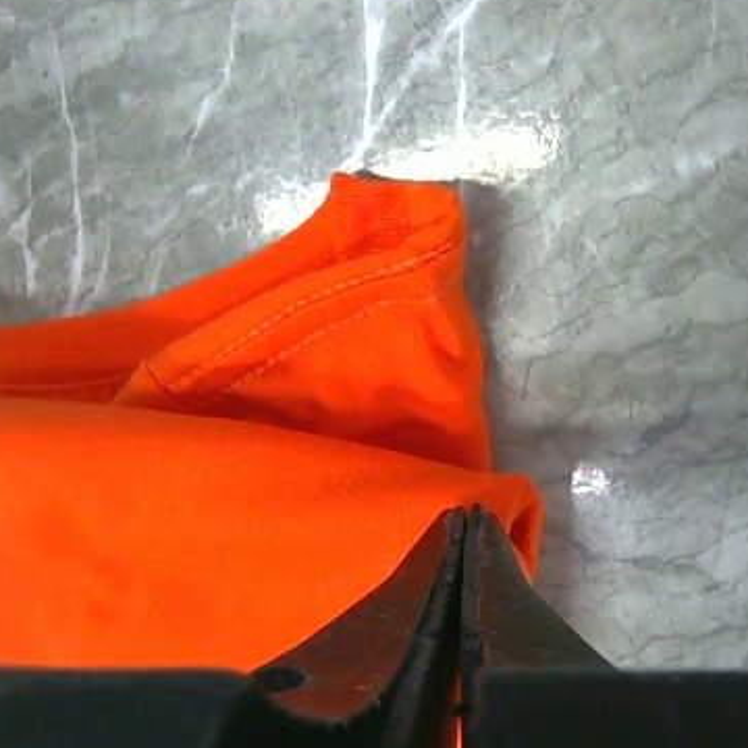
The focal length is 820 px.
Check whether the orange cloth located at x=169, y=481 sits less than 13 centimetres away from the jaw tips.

yes

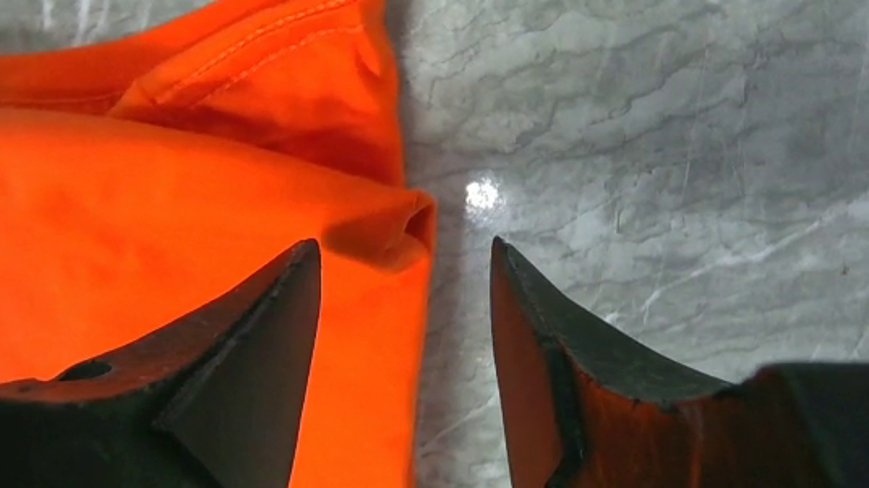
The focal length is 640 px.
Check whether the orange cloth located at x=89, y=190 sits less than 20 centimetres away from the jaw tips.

yes

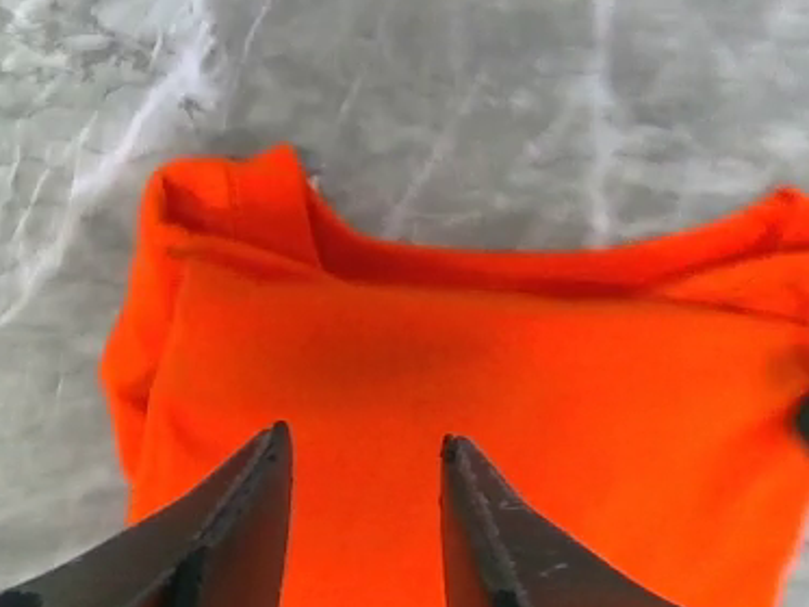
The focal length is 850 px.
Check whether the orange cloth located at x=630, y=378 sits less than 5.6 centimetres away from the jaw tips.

no

